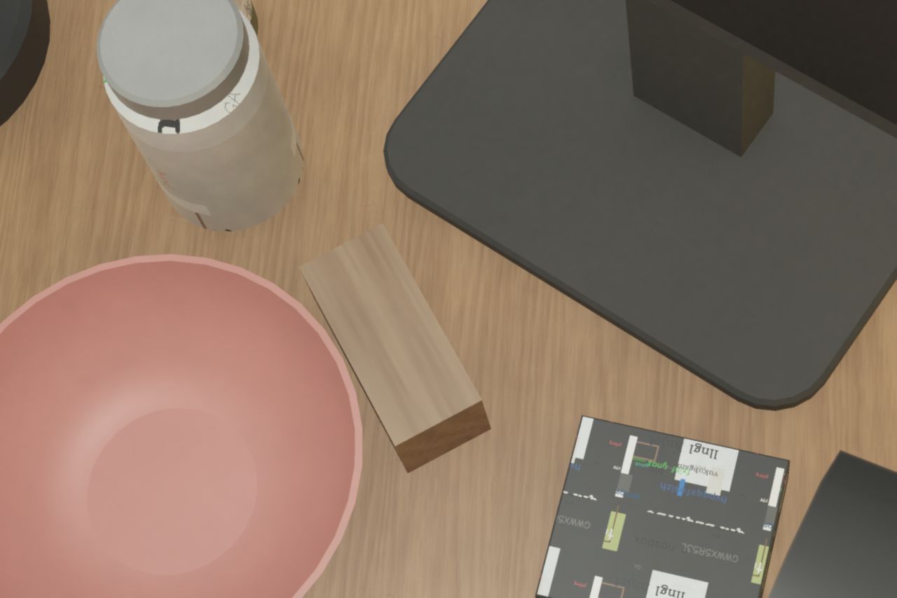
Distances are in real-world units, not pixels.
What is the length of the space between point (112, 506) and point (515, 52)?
0.865 feet

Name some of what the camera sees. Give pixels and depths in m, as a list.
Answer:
- jar (202, 108): 0.812 m
- bowl (172, 436): 0.878 m

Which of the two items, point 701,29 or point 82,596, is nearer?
point 701,29

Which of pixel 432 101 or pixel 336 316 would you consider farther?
pixel 432 101

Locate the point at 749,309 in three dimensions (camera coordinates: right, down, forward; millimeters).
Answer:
(124, 4, 861)

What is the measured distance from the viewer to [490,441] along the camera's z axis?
0.864 metres

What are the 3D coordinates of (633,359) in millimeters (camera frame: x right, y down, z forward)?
(77, 25, 870)

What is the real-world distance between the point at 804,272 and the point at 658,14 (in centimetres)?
12.8

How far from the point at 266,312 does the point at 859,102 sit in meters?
0.259

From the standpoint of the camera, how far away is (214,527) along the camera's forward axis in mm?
860

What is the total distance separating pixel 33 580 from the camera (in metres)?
0.846

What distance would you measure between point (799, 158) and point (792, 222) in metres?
0.030

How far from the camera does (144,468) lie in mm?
874

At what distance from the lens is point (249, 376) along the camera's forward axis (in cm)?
87.6

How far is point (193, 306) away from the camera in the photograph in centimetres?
87.3

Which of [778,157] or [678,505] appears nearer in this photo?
[678,505]

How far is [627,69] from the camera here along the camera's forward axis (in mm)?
910

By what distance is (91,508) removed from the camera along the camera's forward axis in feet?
2.854
